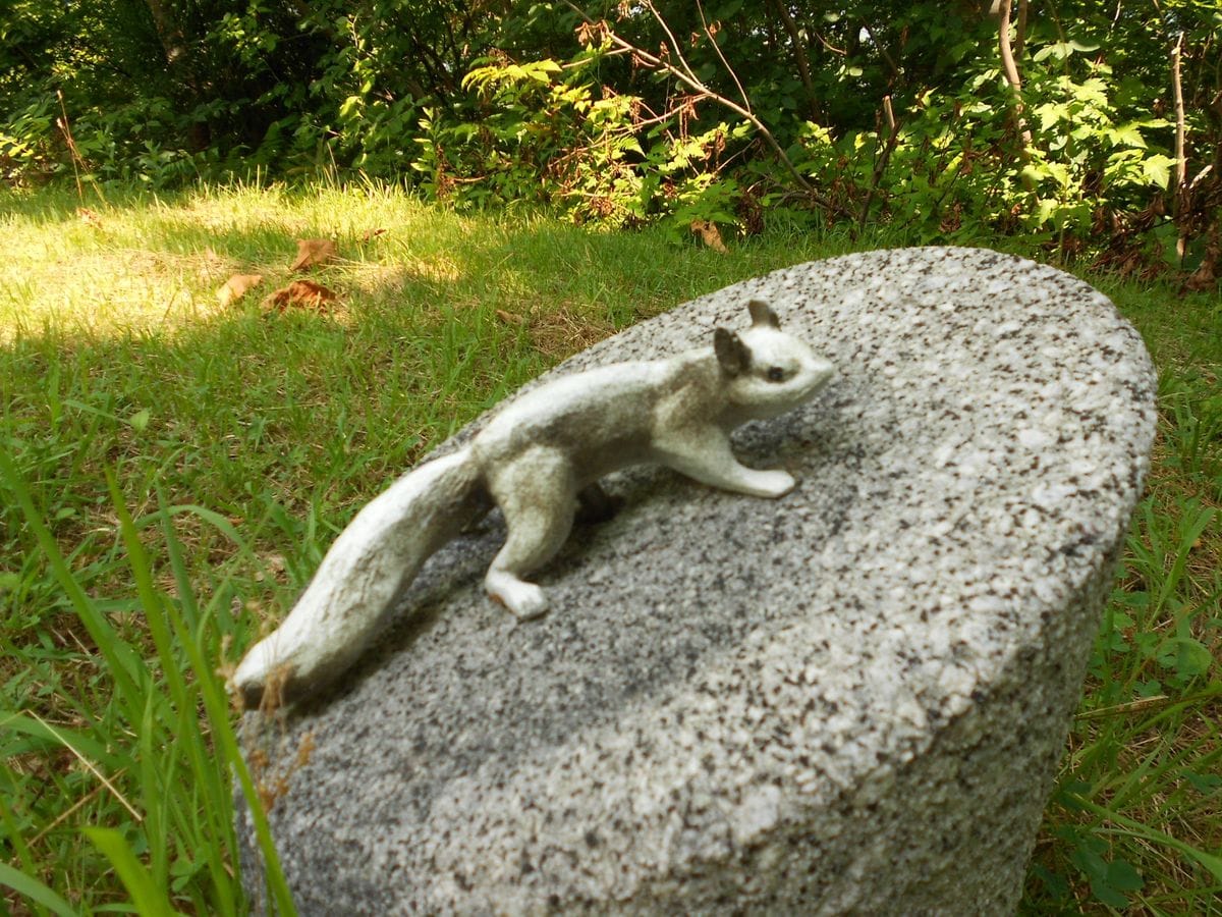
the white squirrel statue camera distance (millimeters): 465
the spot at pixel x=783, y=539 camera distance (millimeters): 461
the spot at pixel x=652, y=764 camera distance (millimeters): 389
